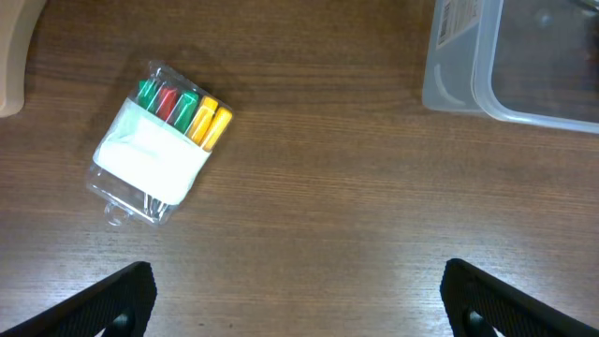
Question: fingers -> the label at (460, 14): lateral, vertical, depth?
Answer: Right 10.3 cm, up 7.6 cm, forward 14.5 cm.

Question: The container at (153, 153) on the left side of the tool?
Answer: Yes.

Question: In the approach direction, what's the distance between the fingertips and the container at (153, 153)?
Answer: 13.0 cm.

